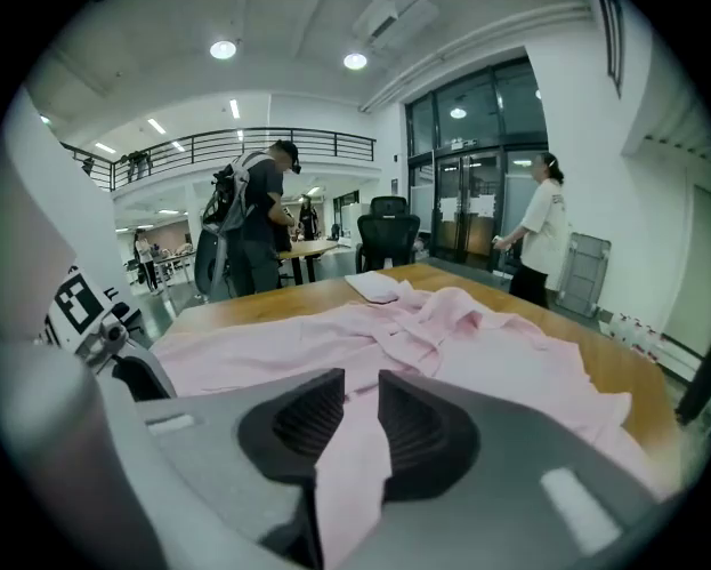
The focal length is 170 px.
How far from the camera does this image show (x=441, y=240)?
399.6 cm

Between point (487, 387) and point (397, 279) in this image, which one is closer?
point (487, 387)

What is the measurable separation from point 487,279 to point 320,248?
10.109 ft

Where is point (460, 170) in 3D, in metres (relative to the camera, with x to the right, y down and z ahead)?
(2.309, -2.538, 3.028)

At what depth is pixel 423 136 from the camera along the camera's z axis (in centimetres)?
355.1

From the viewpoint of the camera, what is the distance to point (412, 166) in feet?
13.535

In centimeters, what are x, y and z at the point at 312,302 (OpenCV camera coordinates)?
(-12.2, 4.8, 47.5)

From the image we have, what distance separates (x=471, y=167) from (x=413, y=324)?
4.252m

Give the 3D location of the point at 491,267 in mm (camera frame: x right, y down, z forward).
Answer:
(2811, -359, 2994)

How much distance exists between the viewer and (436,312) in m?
0.324

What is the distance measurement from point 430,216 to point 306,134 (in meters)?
4.119

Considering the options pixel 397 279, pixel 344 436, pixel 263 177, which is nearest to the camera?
pixel 344 436

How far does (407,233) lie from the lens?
4.477 ft

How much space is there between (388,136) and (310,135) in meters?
2.248

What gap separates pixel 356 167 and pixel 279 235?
4.405 meters

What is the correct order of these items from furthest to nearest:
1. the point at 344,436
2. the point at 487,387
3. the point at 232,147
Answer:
the point at 232,147
the point at 487,387
the point at 344,436

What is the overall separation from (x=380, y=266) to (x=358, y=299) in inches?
43.40

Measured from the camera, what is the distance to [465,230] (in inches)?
132.55

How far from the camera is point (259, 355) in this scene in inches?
10.54

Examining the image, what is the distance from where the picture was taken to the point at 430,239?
419.9 cm

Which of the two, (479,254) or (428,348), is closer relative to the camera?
(428,348)

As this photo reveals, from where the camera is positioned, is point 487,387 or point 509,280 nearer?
point 487,387

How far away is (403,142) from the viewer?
3875mm
